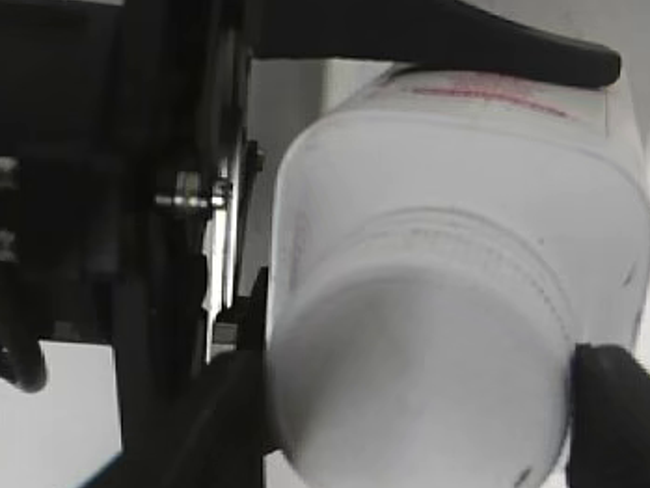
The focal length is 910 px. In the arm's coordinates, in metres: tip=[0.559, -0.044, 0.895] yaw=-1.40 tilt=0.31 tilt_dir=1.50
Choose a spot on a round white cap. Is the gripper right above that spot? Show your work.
Round white cap: pixel (416, 392)
Spot straight below the gripper: (419, 418)
Gap right in the picture ≈ 0.001 m
Gap up in the picture ≈ 0.007 m
Picture right, in the arm's axes = (cos(yaw), sin(yaw)) = (cos(-1.40), sin(-1.40)) = (0.170, -0.985)
Picture up, in the arm's axes = (-sin(yaw), cos(yaw)) = (0.985, 0.170)
Move = gap right × picture right + gap up × picture up = 0.001 × (0.170, -0.985) + 0.007 × (0.985, 0.170) = (0.007, 0.000) m
Target = tip + move = (0.559, -0.044) + (0.007, 0.000) = (0.566, -0.044) m
Distance to move = √(0.007² + 0.000²) = 0.007 m
Lined up (within 0.02 m)? 0.007 < 0.02, so yes
